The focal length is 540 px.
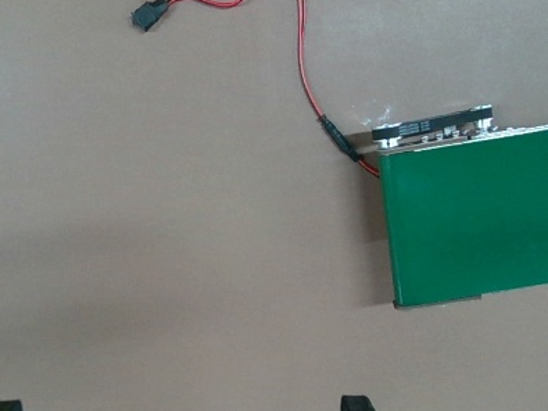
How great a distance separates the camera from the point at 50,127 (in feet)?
1.78

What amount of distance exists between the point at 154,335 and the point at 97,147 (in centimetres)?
21.6

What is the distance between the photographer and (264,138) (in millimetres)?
563

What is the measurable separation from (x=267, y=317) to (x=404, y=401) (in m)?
0.19

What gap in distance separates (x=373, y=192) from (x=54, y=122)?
34.4 cm

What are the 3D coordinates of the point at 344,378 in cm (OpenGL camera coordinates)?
(7.9, -19.5, -61.7)

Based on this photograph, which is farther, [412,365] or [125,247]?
[412,365]

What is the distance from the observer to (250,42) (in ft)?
1.79

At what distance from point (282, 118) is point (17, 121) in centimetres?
27.8

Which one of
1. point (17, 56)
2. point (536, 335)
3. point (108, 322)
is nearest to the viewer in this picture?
point (17, 56)

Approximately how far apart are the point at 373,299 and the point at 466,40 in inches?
11.19

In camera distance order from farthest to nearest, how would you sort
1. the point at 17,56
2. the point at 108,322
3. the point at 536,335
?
1. the point at 536,335
2. the point at 108,322
3. the point at 17,56

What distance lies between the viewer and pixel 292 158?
56.9cm

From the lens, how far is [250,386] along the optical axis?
0.61 metres

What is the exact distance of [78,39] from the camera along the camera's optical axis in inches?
20.90

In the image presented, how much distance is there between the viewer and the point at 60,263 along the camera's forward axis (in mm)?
569

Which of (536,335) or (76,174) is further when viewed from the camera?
(536,335)

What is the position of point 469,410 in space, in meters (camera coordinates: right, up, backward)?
(0.222, -0.234, -0.634)

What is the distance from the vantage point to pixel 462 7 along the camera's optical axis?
555mm

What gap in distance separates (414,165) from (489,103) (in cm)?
13.1

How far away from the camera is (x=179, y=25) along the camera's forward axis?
537 millimetres

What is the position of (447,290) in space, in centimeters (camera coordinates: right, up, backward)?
(16.4, -8.1, -53.0)

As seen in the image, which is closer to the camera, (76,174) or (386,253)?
(76,174)
